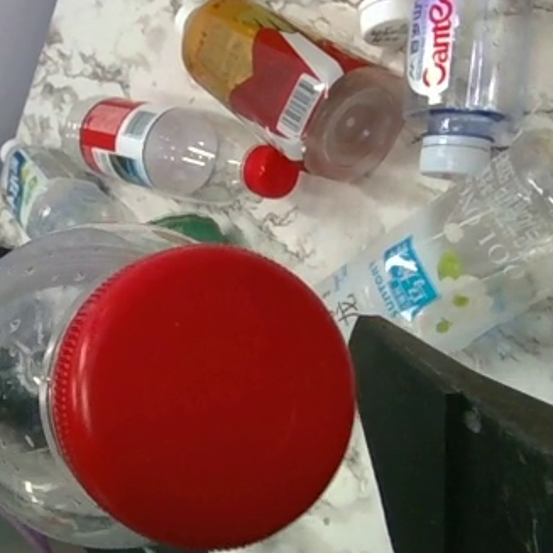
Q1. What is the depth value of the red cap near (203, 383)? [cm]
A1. 7.7 centimeters.

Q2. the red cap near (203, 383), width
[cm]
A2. 3.2 centimeters.

